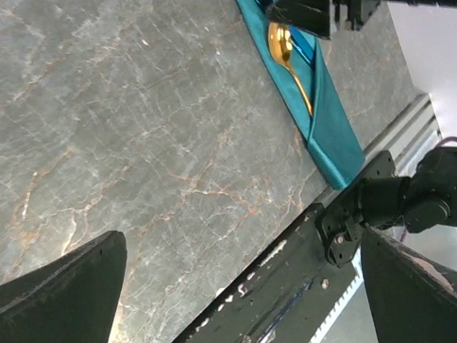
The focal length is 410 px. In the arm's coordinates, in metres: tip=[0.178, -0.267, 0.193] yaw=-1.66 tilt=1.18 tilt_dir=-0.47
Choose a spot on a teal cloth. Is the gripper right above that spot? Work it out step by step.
Teal cloth: at (327, 132)
Where the gripper would land: (66, 244)
Gap right in the image ≈ 0.284 m
Gap up in the image ≈ 0.130 m
Image right, in the arm's axes = (cos(yaw), sin(yaw)) = (cos(-1.66), sin(-1.66)) = (-0.089, -0.996)
Image up, in the arm's axes = (-sin(yaw), cos(yaw)) = (0.996, -0.089)
Move = gap right · image right + gap up · image up = 0.284 · (-0.089, -0.996) + 0.130 · (0.996, -0.089) = (0.104, -0.294) m
Target = tip + move = (0.178, -0.267) + (0.104, -0.294) = (0.282, -0.561) m
Length of the move = √(0.104² + (-0.294)²) = 0.312 m
Lined up (within 0.02 m)? 0.312 ≥ 0.02, so no
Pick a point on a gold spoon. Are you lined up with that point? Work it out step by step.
Gold spoon: at (279, 42)
Where the gripper would land: (66, 244)
Gap right in the image ≈ 0.202 m
Gap up in the image ≈ 0.213 m
Image right, in the arm's axes = (cos(yaw), sin(yaw)) = (cos(-1.66), sin(-1.66)) = (-0.089, -0.996)
Image up, in the arm's axes = (-sin(yaw), cos(yaw)) = (0.996, -0.089)
Move = gap right · image right + gap up · image up = 0.202 · (-0.089, -0.996) + 0.213 · (0.996, -0.089) = (0.194, -0.220) m
Target = tip + move = (0.178, -0.267) + (0.194, -0.220) = (0.372, -0.487) m
Length of the move = √(0.194² + (-0.220)²) = 0.293 m
Lined up (within 0.02 m)? 0.293 ≥ 0.02, so no
